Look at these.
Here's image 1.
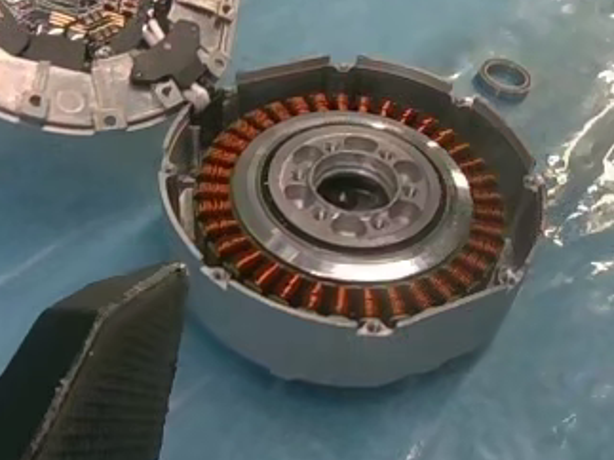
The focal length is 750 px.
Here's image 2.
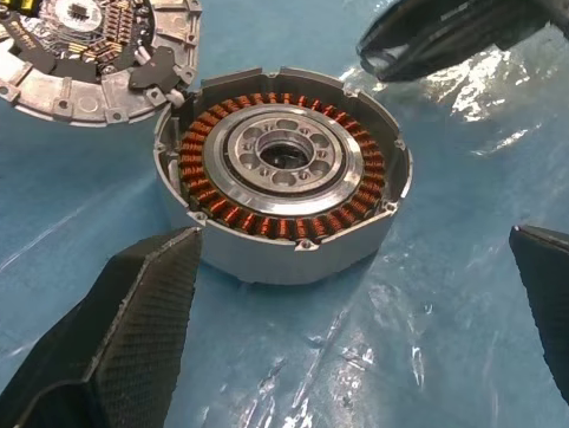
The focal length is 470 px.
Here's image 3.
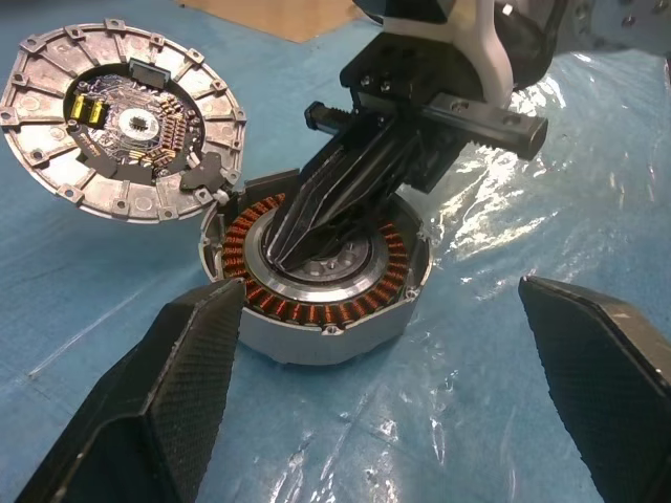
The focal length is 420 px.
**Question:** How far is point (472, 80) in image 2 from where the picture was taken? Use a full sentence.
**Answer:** The range from the camera to point (472, 80) in image 2 is 0.271 m.

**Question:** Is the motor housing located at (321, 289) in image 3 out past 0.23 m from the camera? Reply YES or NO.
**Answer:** NO.

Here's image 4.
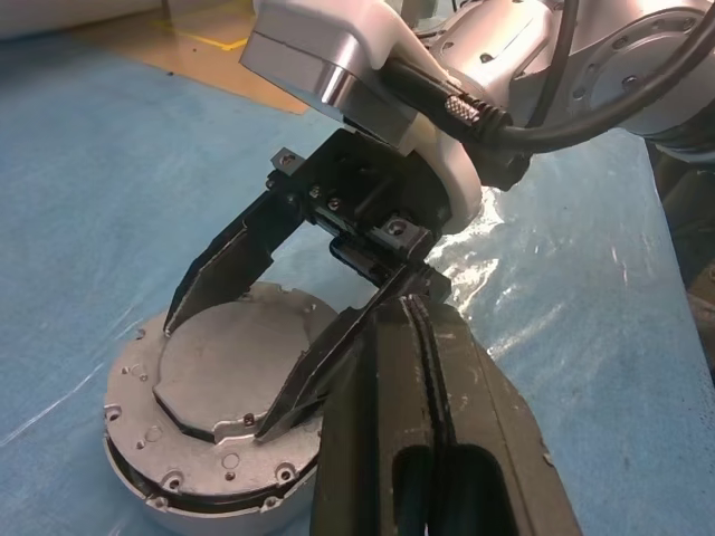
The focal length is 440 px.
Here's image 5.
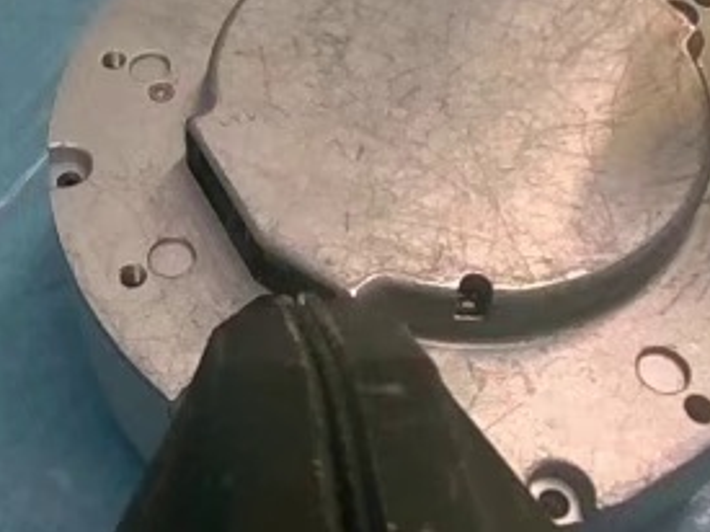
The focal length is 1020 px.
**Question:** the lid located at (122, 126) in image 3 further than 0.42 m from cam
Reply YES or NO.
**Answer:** NO.

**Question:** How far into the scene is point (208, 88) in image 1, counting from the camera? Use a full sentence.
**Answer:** The depth of point (208, 88) in image 1 is 0.194 m.

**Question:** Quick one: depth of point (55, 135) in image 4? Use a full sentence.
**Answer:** In camera coordinates, point (55, 135) in image 4 has a depth of 0.346 m.

